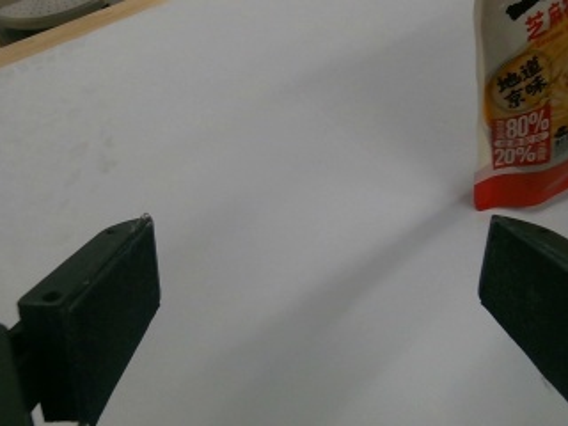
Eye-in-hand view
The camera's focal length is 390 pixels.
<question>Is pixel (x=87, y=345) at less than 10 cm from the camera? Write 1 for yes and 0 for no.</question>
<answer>1</answer>
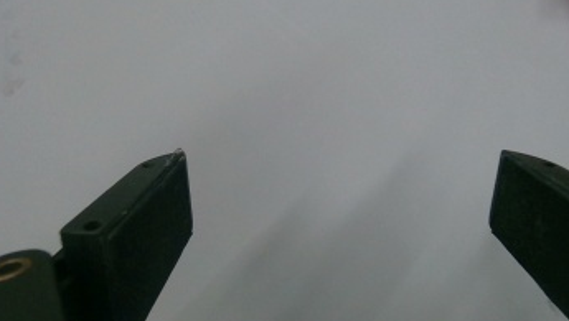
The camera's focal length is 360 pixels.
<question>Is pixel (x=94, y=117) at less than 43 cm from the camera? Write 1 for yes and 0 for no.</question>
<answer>1</answer>
